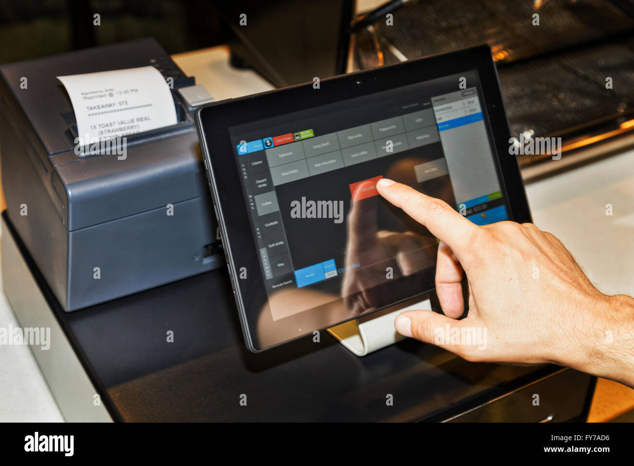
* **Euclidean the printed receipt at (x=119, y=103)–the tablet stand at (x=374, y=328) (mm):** 257
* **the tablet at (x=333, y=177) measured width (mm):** 228
